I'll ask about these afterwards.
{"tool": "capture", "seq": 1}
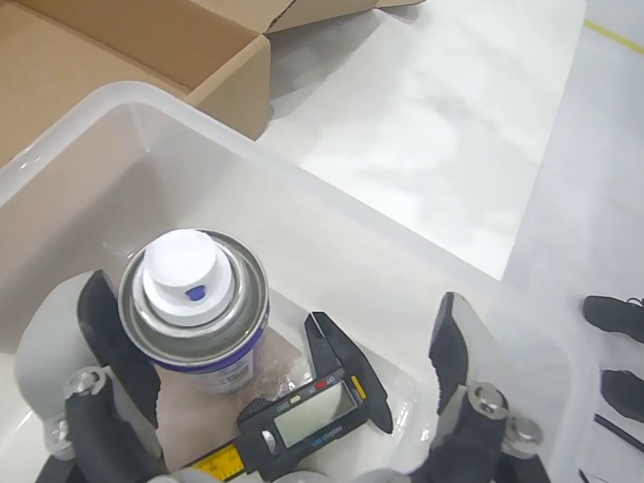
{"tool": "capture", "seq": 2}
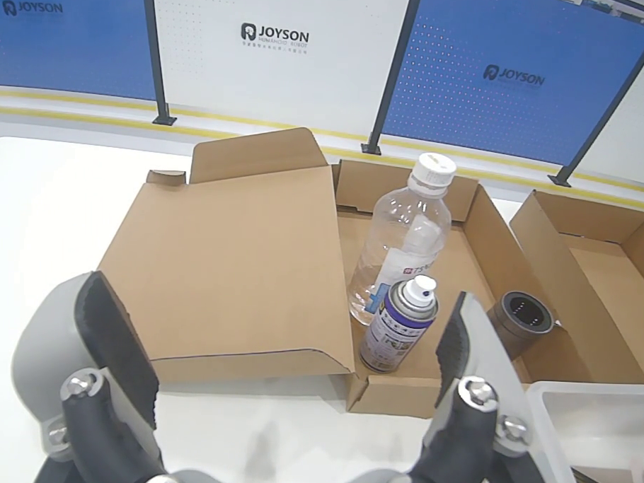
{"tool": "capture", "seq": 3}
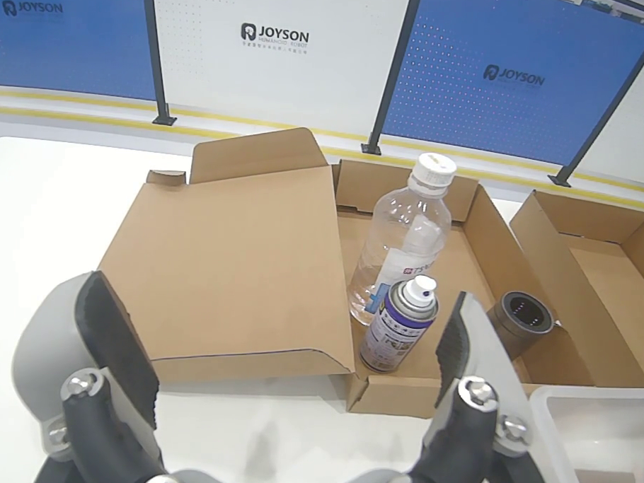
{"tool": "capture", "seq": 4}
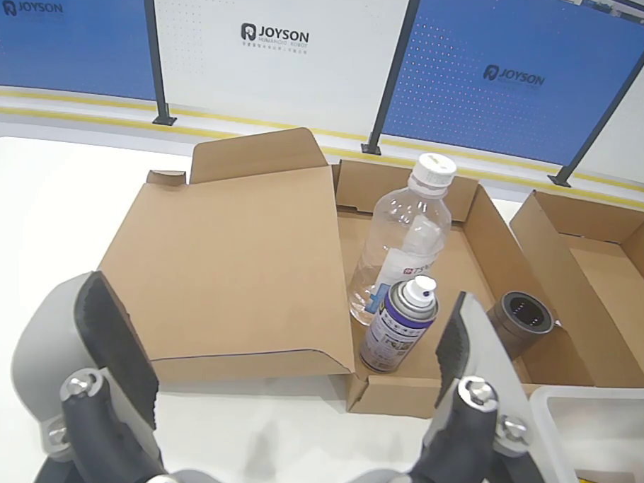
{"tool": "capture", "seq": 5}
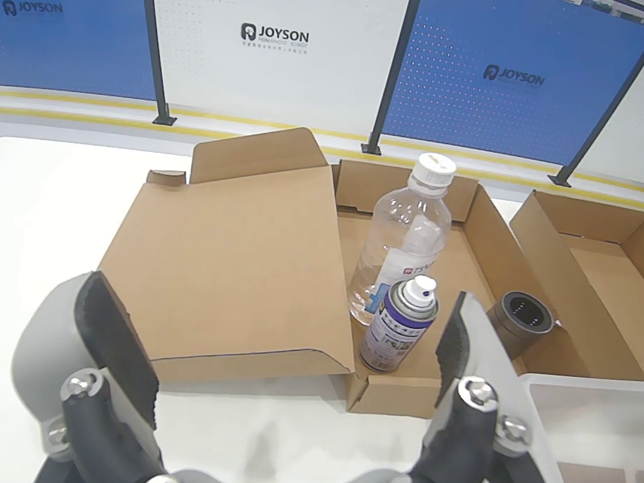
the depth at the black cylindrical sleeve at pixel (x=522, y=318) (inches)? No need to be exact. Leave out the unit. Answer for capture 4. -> 13
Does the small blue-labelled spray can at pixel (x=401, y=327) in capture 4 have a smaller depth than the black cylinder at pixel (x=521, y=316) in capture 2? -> yes
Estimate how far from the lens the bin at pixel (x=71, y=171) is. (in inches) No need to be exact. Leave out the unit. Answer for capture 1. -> 5
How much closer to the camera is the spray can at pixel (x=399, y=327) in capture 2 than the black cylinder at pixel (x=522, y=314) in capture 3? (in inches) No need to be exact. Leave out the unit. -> 2
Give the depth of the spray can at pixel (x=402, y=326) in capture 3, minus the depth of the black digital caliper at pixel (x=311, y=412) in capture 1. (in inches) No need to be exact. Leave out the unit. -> 4
